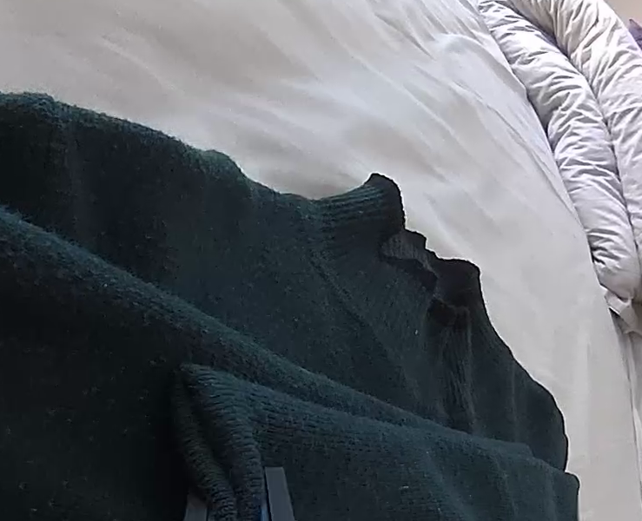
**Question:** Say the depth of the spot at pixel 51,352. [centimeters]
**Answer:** 10.1 centimeters.

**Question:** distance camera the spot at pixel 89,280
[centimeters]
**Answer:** 10.7 centimeters.

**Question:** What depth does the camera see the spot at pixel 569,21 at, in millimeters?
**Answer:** 1041 millimeters.

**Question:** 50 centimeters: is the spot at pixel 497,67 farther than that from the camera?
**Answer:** Yes.

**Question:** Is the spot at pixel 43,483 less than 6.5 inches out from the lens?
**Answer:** Yes.

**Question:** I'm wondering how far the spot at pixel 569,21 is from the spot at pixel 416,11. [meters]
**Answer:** 0.675 meters.

